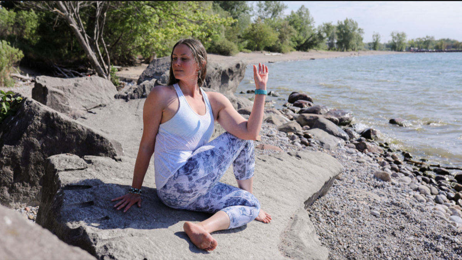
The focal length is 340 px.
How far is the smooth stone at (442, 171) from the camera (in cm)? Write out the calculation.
Edge pixels: (433, 170), (449, 173)
True size ~ 36.9 cm
Apparent size = sqrt((449 - 433)**2 + (173 - 170)**2) = 16 px
Distance from the camera = focal length * true size / apparent size = 340 * 36.9 / 16 = 784.1 cm
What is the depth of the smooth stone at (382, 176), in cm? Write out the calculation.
Edge pixels: (373, 174), (391, 177)
True size ~ 34.0 cm
Apparent size = sqrt((391 - 373)**2 + (177 - 174)**2) = 18 px
Distance from the camera = focal length * true size / apparent size = 340 * 34.0 / 18 = 642.2 cm
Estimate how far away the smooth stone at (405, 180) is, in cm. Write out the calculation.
Edge pixels: (398, 178), (411, 182)
True size ~ 25.2 cm
Apparent size = sqrt((411 - 398)**2 + (182 - 178)**2) = 14 px
Distance from the camera = focal length * true size / apparent size = 340 * 25.2 / 14 = 612.0 cm
